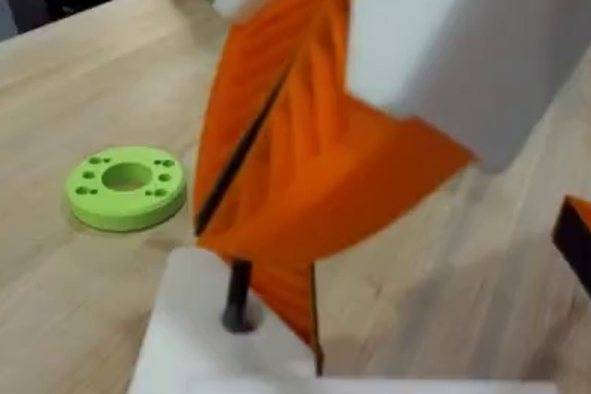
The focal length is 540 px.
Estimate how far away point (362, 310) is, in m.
0.363
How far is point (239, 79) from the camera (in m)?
0.157
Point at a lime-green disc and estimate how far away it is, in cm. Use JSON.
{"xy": [128, 181], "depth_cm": 44.3}
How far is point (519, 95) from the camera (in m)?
0.101
